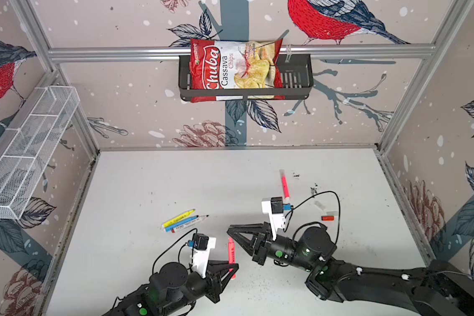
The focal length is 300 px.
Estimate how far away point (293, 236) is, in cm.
67.1
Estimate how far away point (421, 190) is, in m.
1.031
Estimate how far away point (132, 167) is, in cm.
119.2
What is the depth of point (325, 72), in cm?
102.8
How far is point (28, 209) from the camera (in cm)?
88.2
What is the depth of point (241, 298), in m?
0.855
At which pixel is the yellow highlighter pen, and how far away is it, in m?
(182, 216), 1.022 m
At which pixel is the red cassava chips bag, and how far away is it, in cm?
(215, 64), 89.1 cm
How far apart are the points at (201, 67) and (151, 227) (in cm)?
53.1
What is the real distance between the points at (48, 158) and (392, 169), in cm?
120.7
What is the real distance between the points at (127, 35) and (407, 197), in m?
1.119
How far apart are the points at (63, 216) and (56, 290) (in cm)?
28.2
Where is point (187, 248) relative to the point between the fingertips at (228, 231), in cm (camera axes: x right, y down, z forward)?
-9.1, 2.5, -5.7
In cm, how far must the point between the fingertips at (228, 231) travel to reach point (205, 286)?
13.3
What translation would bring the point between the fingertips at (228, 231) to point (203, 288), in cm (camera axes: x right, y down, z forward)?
-5.4, 11.4, -5.5
